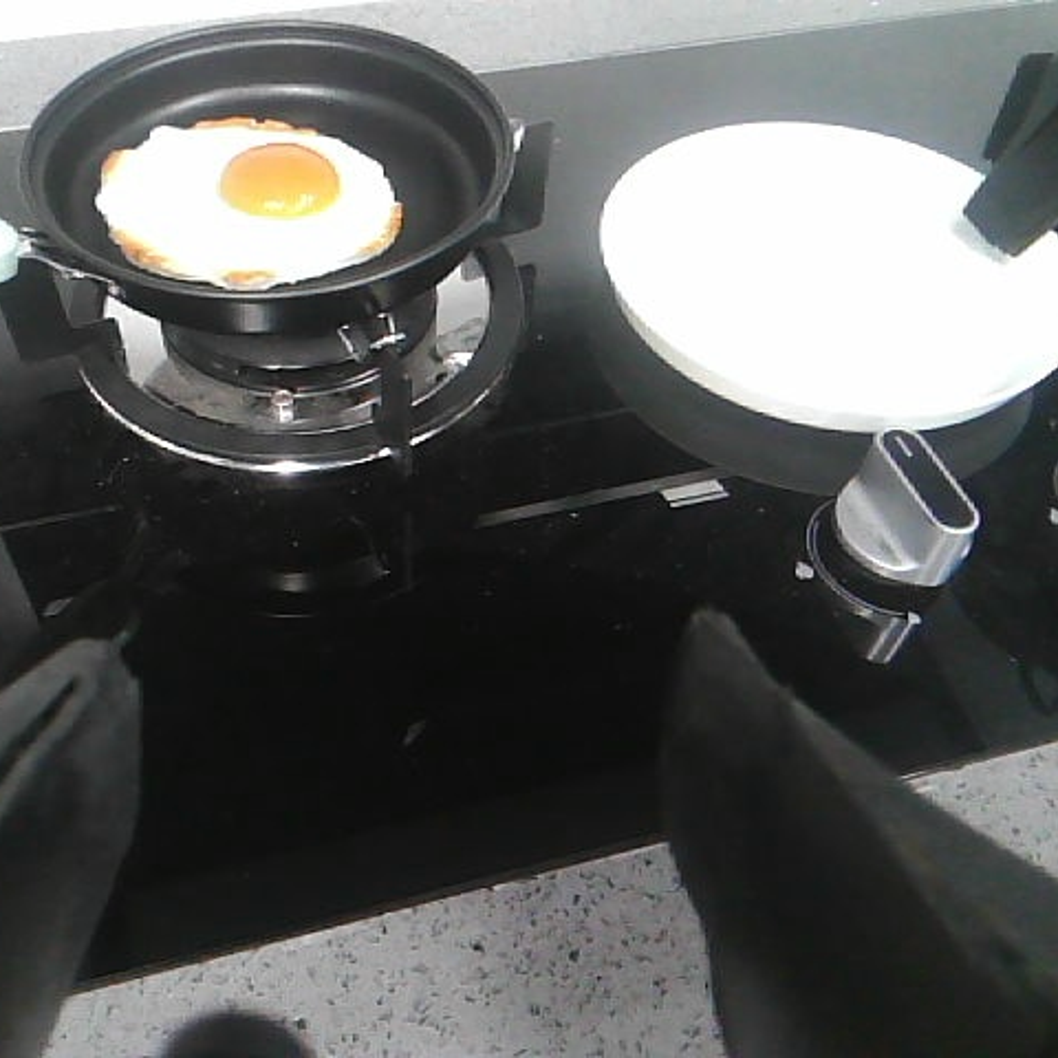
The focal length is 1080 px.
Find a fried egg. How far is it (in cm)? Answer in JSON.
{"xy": [236, 203], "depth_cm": 36.5}
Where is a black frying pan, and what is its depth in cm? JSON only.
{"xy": [373, 89], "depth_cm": 41.7}
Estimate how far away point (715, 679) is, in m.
0.103
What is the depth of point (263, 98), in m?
0.423
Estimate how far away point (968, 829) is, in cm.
7.8
